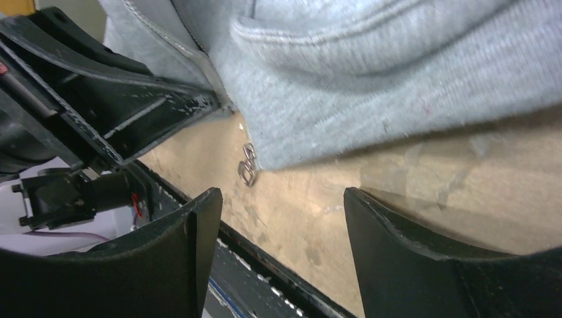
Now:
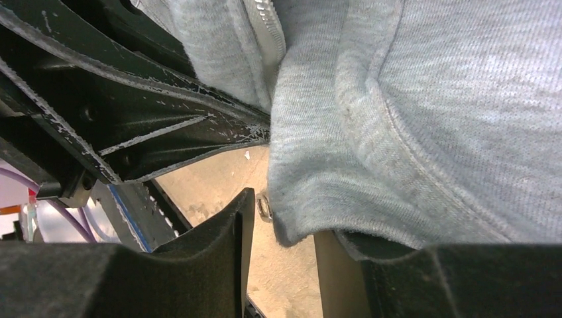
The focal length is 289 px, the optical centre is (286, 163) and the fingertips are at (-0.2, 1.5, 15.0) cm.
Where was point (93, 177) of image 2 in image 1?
[105, 161]
